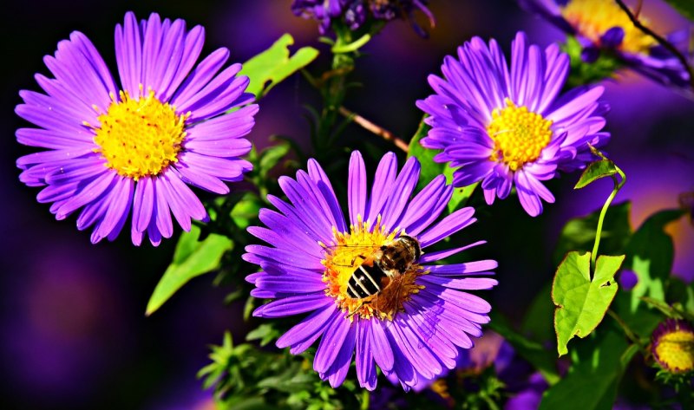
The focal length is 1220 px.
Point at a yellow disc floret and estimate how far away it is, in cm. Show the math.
Location: (355, 258)
Opposite edges: (334, 228), (395, 314)
Size in the image = sqrt((395 - 334)^2 + (314 - 228)^2) = 105 px
True size: about 1.5 cm
Distance = focal length * true size / size in the image = 1220 * 1.5 / 105 = 17.4 cm
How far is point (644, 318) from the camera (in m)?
0.19
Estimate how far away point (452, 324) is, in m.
0.17
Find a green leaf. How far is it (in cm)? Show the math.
Location: (582, 295)
Opposite edges: (559, 354), (600, 255)
Size in the image = sqrt((600 - 559)^2 + (354 - 255)^2) = 107 px
True size: about 1.4 cm
Distance = focal length * true size / size in the image = 1220 * 1.4 / 107 = 16.0 cm
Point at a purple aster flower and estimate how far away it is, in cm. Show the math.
Location: (369, 273)
Opposite edges: (268, 198), (471, 346)
Size in the image = sqrt((471 - 268)^2 + (346 - 198)^2) = 251 px
True size: about 3.5 cm
Distance = focal length * true size / size in the image = 1220 * 3.5 / 251 = 17.0 cm
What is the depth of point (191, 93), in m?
0.17
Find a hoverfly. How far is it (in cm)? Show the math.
Location: (383, 267)
Opposite edges: (347, 295), (418, 241)
Size in the image = sqrt((418 - 347)^2 + (295 - 241)^2) = 89 px
True size: about 1.2 cm
Distance = focal length * true size / size in the image = 1220 * 1.2 / 89 = 16.4 cm
